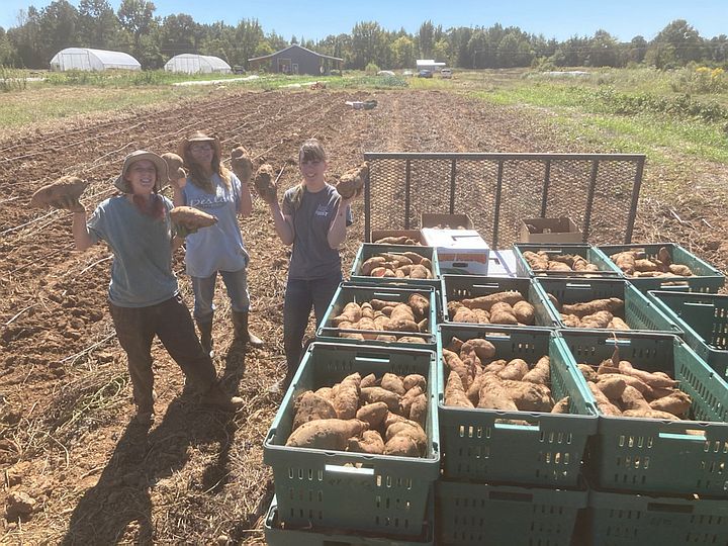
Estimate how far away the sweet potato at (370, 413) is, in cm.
263.9
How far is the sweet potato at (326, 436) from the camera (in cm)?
231.4
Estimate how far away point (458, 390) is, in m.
2.692
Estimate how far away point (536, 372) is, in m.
2.926
